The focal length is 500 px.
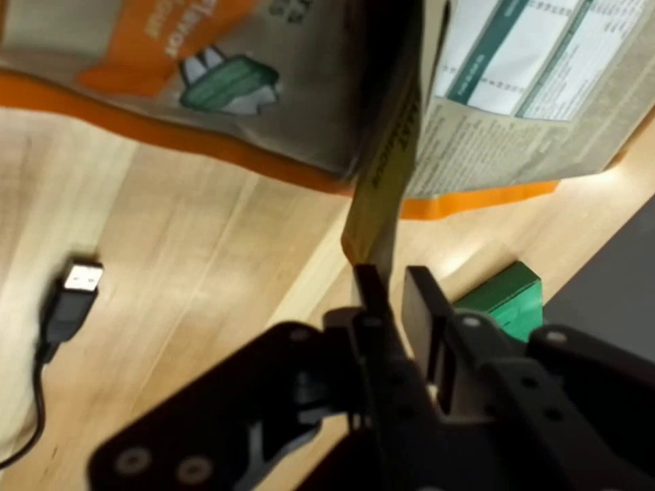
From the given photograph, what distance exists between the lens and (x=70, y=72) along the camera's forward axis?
117 millimetres

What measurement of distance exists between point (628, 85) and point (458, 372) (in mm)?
152

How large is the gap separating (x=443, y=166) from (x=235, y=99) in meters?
0.090

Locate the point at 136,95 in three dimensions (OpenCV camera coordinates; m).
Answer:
(-0.050, -0.040, 0.130)

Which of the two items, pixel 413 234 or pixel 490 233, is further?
pixel 490 233

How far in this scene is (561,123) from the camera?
202 millimetres

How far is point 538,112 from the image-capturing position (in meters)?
0.190

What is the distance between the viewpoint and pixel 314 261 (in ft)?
0.886

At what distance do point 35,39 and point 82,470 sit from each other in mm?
275

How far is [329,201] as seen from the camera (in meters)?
0.245

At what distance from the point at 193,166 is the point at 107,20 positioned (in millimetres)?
89

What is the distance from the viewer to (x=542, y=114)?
19.3cm

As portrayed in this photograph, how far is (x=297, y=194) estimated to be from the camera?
23.2 cm

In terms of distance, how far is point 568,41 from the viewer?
0.564 feet

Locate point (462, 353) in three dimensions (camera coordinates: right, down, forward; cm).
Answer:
(3.1, 2.5, 11.9)

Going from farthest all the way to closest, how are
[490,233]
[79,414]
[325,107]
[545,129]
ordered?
1. [490,233]
2. [79,414]
3. [545,129]
4. [325,107]

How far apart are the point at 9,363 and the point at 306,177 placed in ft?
0.506

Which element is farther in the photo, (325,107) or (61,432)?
(61,432)

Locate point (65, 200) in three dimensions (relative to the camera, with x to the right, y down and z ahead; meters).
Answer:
(-0.096, -0.016, 0.178)

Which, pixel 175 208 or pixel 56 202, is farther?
pixel 175 208

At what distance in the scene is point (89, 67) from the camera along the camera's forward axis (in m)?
0.117

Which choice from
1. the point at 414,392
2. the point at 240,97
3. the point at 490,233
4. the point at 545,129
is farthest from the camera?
the point at 490,233

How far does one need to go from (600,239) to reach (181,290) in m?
0.357
